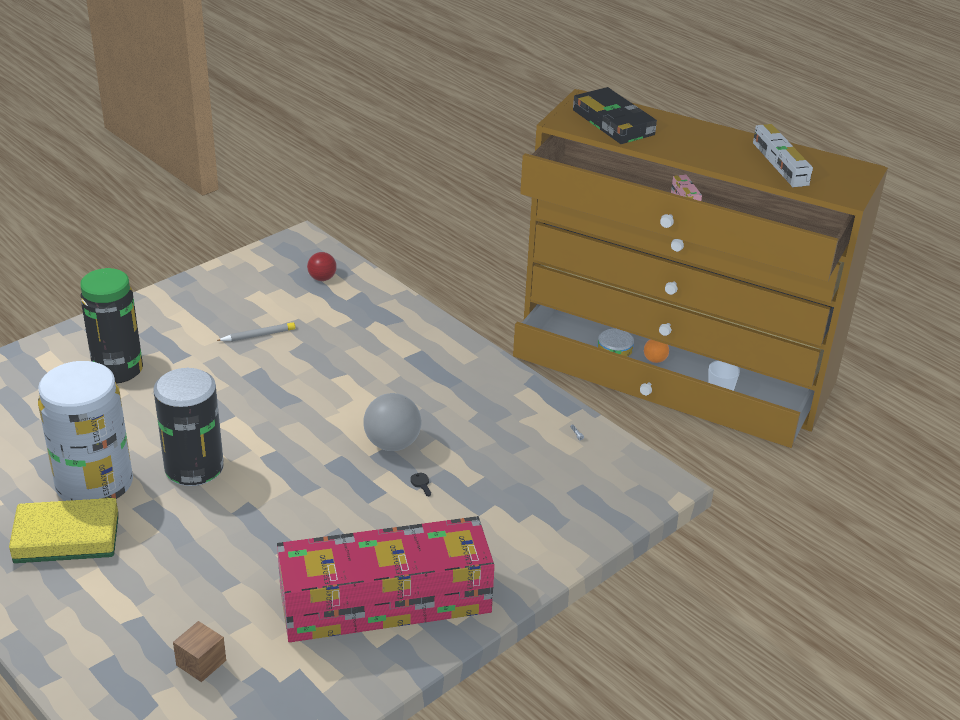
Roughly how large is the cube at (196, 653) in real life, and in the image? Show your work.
True size ≈ 4.9 cm
Endpoints: (181, 667), (219, 634)
Apparent size = sqrt((219 - 181)^2 + (667 - 634)^2) = 50 px
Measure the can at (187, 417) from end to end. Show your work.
True size ≈ 13.3 cm
Endpoints: (182, 368), (195, 485)
Apparent size = sqrt((195 - 182)^2 + (485 - 368)^2) = 118 px
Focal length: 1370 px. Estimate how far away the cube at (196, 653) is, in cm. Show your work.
Distance = focal length * true size / apparent size = 1370 * 4.9 / 50 = 134.3 cm
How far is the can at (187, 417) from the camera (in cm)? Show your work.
Distance = focal length * true size / apparent size = 1370 * 13.3 / 118 = 154.4 cm
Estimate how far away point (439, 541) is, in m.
1.38
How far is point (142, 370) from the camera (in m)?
1.70
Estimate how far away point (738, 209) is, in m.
2.96
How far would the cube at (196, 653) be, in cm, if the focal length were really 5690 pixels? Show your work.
Distance = focal length * true size / apparent size = 5690 * 4.9 / 50 = 557.6 cm
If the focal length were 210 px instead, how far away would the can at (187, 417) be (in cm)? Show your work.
Distance = focal length * true size / apparent size = 210 * 13.3 / 118 = 23.7 cm
